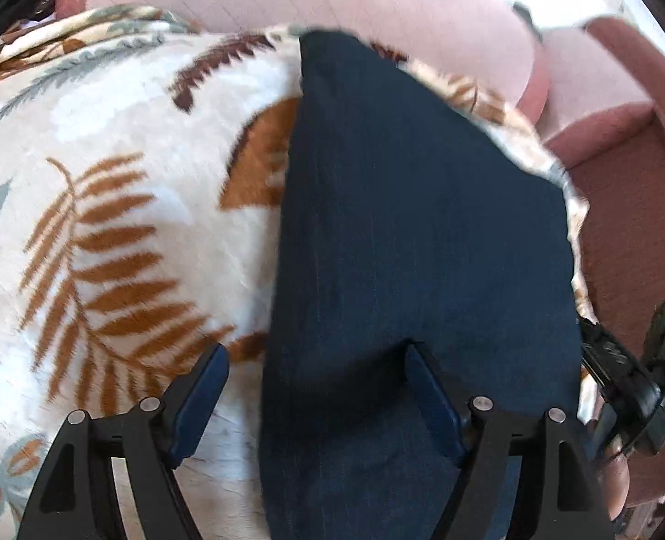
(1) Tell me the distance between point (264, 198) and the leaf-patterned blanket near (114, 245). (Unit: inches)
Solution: about 3.7 in
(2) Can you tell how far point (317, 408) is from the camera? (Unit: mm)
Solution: about 116 mm
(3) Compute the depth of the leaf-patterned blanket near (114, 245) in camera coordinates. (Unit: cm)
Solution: about 12.0 cm
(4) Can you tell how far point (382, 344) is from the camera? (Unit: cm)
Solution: about 12.5 cm
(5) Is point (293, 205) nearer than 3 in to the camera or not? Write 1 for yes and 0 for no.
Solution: 0
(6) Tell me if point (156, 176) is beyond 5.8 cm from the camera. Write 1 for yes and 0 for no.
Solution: 1
